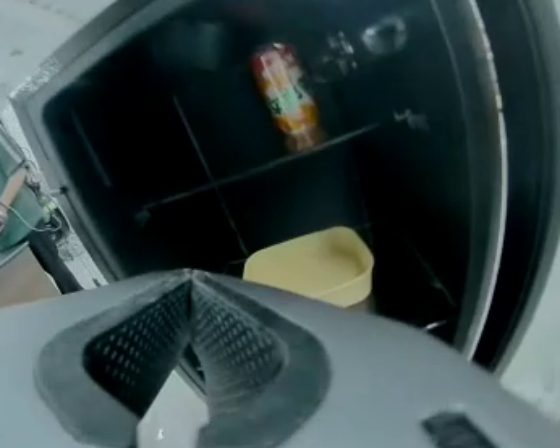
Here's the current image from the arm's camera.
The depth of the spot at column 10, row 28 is 95.6cm.
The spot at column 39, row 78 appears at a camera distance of 10.5cm.
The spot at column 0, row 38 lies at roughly 96.1cm from the camera.
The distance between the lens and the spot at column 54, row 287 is 95.0cm.
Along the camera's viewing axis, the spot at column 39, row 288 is 85.2cm out.
